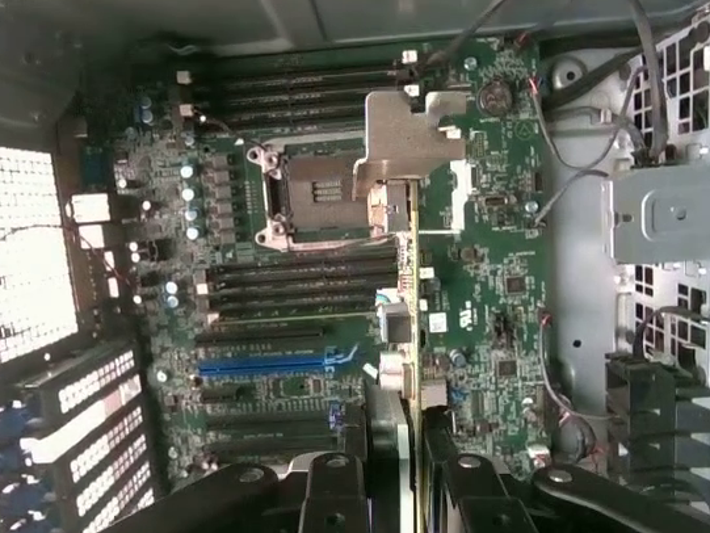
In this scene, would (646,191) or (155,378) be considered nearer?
(646,191)

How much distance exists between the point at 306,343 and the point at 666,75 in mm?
279

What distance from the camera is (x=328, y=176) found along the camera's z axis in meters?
0.344

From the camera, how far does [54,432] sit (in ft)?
0.886

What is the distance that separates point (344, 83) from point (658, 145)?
0.616ft

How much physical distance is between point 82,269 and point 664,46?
1.261 ft

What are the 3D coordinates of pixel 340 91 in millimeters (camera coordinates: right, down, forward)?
(-9, -114, 337)

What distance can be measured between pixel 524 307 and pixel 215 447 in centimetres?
24.1

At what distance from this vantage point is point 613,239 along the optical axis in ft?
0.866

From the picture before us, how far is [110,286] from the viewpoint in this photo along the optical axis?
0.349m

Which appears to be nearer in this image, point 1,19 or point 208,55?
point 1,19

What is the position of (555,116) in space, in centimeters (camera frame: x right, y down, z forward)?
(13.7, -10.3, 35.0)

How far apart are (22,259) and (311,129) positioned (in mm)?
186

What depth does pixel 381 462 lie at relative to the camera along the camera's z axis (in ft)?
0.416

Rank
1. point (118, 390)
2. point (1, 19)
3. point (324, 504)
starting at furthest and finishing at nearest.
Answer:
point (118, 390) → point (1, 19) → point (324, 504)

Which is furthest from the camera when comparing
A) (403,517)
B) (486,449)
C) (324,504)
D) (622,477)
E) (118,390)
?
(486,449)

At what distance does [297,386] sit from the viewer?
0.367m

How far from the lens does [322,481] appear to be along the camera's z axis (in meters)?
0.098

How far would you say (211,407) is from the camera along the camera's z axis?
37.2 centimetres

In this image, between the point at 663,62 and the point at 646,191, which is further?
the point at 663,62

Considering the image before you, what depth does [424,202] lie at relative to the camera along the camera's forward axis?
34.5 centimetres

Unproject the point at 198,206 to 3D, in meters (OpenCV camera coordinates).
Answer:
(-0.106, -0.041, 0.353)
